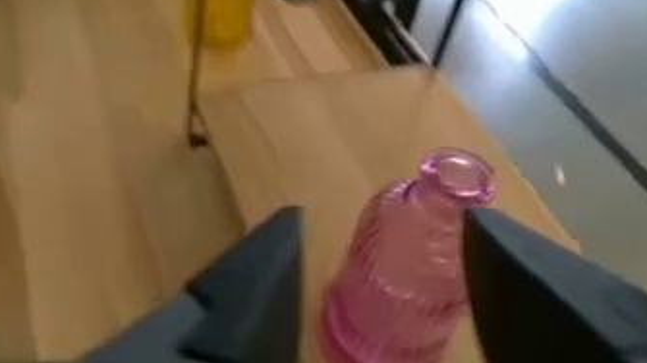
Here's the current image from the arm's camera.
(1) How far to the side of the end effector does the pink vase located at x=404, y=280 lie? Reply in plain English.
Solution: Relative to the jaws, the side-to-side position of the pink vase located at x=404, y=280 is 2.1 centimeters to the right.
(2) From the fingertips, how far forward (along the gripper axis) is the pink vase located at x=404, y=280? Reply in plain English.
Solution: The fingertips would come level with the pink vase located at x=404, y=280 after a forward move of 13.0 centimeters.
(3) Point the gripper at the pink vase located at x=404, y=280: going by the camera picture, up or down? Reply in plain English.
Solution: In the camera picture, the vertical way to aim at the pink vase located at x=404, y=280 is down.
